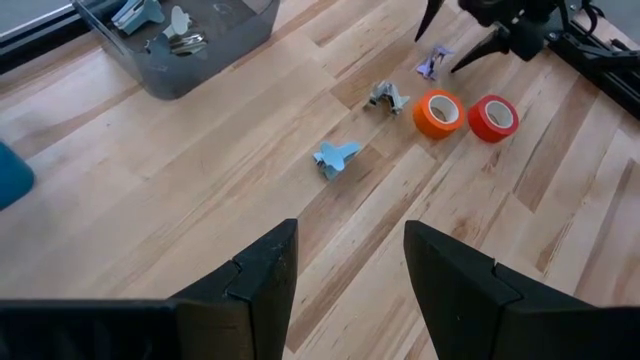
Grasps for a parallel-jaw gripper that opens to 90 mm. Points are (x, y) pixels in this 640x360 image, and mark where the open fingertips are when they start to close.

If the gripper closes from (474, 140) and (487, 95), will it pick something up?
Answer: Yes

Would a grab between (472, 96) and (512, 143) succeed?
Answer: Yes

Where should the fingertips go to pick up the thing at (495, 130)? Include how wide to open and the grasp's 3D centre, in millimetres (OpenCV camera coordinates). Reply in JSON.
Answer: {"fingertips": [[470, 99], [508, 144]], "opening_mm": 83, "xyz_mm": [237, -86, 457]}

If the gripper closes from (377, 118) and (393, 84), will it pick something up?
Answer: Yes

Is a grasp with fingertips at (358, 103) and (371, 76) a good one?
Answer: No

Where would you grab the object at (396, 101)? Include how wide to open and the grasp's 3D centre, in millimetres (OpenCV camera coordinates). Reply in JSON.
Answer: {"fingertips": [[364, 91], [405, 110]], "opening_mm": 60, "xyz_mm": [82, -107, 427]}

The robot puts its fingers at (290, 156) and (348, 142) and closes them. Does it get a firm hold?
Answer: No

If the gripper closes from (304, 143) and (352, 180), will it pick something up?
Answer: Yes

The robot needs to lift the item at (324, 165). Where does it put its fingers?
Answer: [[311, 182], [362, 139]]

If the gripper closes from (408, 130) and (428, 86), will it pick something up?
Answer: No

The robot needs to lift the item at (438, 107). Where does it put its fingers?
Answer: [[413, 96], [457, 139]]

